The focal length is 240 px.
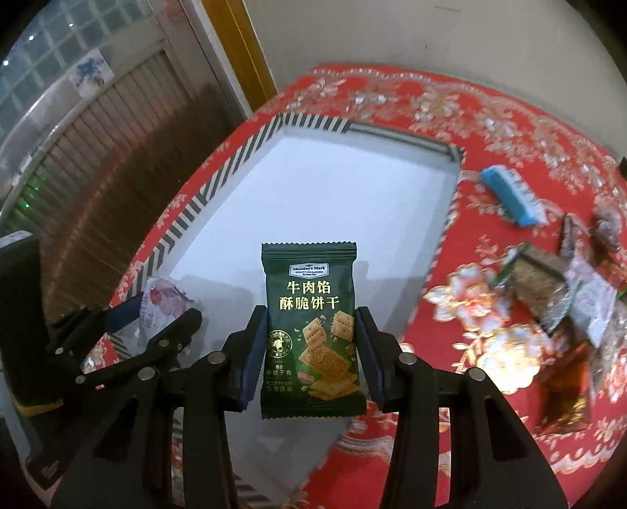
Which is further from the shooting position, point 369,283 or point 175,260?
point 175,260

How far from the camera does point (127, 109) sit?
0.301 meters

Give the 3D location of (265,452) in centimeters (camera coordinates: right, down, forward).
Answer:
(-3.3, 14.4, 13.1)

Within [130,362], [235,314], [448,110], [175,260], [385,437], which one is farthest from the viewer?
[448,110]

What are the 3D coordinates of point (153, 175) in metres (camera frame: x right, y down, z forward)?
(-0.340, -0.176, 0.422)

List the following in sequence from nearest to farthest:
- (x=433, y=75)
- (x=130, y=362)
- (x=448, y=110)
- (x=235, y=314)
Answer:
1. (x=130, y=362)
2. (x=235, y=314)
3. (x=448, y=110)
4. (x=433, y=75)

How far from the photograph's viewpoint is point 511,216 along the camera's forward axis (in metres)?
0.174

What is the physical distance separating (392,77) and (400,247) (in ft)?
1.217

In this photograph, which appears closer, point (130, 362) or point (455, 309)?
point (130, 362)

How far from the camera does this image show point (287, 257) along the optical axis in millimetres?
129

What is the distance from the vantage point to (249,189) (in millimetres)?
257

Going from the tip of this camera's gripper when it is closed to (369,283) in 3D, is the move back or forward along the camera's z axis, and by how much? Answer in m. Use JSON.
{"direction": "forward", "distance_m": 0.048}

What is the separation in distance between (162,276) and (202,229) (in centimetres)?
6.8

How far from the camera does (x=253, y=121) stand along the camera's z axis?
13.53 inches

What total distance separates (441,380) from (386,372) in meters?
0.021

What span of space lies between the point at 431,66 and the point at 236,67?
0.458 m

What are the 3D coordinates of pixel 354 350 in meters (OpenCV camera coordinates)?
(0.021, 0.046, 0.110)

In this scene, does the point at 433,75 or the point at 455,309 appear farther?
the point at 433,75

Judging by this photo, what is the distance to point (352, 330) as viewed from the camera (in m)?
0.113

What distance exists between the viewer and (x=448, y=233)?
0.601 feet

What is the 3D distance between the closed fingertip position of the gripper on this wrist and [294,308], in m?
0.018

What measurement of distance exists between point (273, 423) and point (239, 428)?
0.030m

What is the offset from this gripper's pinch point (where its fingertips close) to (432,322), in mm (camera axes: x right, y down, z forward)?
(87, 12, 26)

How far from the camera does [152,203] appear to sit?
17.45 inches

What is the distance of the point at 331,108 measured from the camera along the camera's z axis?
0.313m

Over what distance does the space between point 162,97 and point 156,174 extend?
17.3 cm

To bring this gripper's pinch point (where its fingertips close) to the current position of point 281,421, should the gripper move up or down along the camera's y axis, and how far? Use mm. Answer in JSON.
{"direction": "down", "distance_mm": 81}
